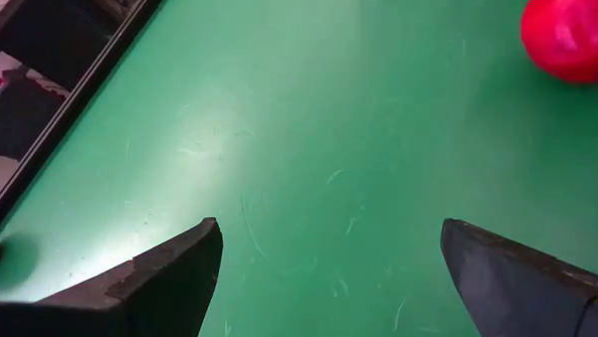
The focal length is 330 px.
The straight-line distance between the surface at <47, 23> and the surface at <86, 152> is 251.9 cm.
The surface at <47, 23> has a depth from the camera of 224.6 cm.
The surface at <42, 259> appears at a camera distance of 36.9 cm.
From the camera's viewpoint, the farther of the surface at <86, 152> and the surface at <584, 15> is the surface at <86, 152>.
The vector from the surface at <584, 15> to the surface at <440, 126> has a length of 9.1 cm.
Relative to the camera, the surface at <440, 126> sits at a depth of 22.5 cm.
